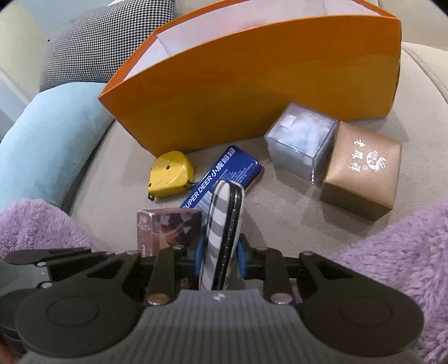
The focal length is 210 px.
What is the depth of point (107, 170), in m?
0.302
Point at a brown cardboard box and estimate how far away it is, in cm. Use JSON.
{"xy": [361, 176], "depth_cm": 11.8}
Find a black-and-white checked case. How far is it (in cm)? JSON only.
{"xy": [223, 232], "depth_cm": 12.0}
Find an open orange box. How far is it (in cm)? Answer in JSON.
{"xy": [252, 90], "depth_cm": 15.9}
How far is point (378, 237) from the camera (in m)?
0.129
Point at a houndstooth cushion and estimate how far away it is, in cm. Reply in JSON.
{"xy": [106, 42], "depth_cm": 33.4}
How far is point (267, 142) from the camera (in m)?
0.163
